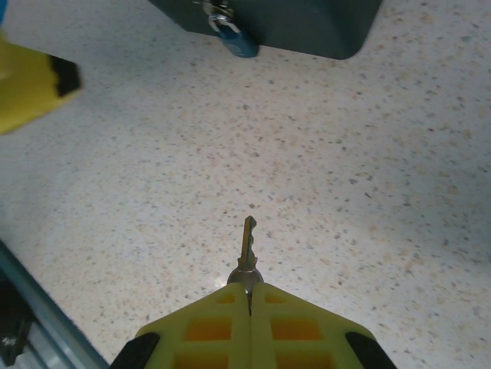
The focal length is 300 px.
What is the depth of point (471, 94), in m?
0.155
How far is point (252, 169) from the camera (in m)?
0.217
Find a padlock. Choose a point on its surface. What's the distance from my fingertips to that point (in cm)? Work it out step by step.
Where the fingertips would meet: at (251, 299), depth: about 9.3 cm
Padlock: at (234, 38), depth: about 20.7 cm
Forward = object depth - fingertip depth = 20.7 - 9.3 = 11.4 cm
Right of the fingertips: about -1.0 cm
Down from the fingertips: about -13.8 cm
Total distance = sqrt(forward^2 + right^2 + down^2) = sqrt(11.4^2 + (-1.0)^2 + (-13.8)^2) = 17.9 cm
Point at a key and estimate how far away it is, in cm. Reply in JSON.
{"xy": [246, 274], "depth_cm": 9.8}
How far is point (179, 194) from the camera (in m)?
0.250
